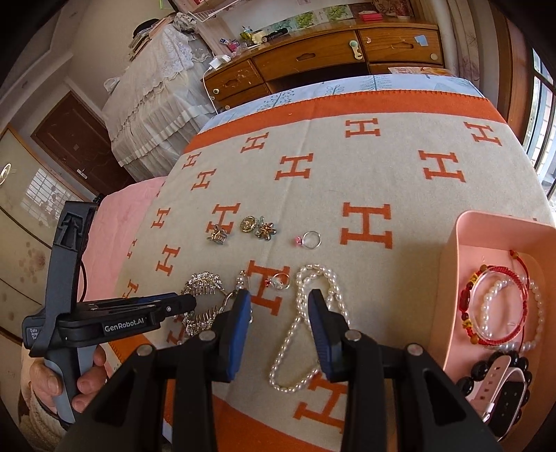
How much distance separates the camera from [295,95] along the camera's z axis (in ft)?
1.21

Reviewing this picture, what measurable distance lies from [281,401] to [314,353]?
0.159 feet

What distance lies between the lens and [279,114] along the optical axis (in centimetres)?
33.8

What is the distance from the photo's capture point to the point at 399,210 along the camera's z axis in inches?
6.48

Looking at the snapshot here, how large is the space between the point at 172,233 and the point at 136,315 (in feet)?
0.68

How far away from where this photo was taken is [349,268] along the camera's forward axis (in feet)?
0.53

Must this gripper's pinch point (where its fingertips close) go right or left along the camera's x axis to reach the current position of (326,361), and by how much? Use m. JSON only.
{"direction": "right", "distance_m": 0.017}

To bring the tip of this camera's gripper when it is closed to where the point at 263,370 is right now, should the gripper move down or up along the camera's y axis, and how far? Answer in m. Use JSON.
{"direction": "down", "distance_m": 0.071}

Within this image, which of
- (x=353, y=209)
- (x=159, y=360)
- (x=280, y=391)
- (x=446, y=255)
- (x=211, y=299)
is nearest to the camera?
(x=159, y=360)

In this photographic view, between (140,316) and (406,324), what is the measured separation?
189mm

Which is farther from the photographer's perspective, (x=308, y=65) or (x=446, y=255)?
(x=308, y=65)

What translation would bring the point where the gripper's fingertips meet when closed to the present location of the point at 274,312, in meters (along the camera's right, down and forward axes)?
(-0.005, 0.025, 0.044)

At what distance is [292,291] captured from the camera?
17.5 cm

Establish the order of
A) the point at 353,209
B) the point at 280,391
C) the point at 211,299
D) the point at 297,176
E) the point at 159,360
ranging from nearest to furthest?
the point at 159,360
the point at 280,391
the point at 353,209
the point at 211,299
the point at 297,176

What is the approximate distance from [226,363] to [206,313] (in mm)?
151

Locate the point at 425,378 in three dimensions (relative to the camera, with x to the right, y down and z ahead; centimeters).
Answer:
(5.3, 5.1, 5.1)

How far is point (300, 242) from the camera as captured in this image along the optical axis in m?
0.19

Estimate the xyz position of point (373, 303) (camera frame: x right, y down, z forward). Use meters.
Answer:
(0.070, 0.047, 0.141)

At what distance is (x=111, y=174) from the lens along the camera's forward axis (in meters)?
2.27

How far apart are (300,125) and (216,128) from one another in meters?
0.26

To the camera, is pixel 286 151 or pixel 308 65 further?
pixel 308 65

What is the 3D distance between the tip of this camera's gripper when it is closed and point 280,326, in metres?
0.05

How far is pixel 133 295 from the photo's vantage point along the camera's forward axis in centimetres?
28.4

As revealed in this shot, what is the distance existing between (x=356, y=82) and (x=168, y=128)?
129.0 centimetres

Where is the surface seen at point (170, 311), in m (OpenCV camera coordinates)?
(-0.102, 0.068, 0.173)

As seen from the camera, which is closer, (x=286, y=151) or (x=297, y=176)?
(x=297, y=176)

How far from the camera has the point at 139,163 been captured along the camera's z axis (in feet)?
5.27
